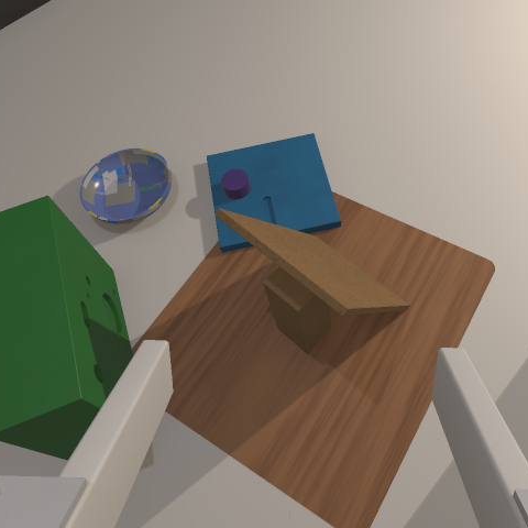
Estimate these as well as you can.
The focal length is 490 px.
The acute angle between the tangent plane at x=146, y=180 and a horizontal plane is 0 deg.
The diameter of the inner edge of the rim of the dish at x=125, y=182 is 105 mm.
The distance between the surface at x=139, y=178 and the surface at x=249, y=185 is 150 mm.
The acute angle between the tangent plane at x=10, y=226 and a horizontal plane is 0 deg.
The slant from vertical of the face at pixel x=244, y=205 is 90 deg.
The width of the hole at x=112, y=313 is 43 mm.
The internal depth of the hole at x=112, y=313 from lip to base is 5 mm.
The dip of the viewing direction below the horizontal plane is 59 deg.
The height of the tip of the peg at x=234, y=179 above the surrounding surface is 17 mm.
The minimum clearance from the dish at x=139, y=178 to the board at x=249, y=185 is 44 mm.
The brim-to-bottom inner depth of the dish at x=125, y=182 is 23 mm.
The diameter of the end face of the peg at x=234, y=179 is 32 mm.
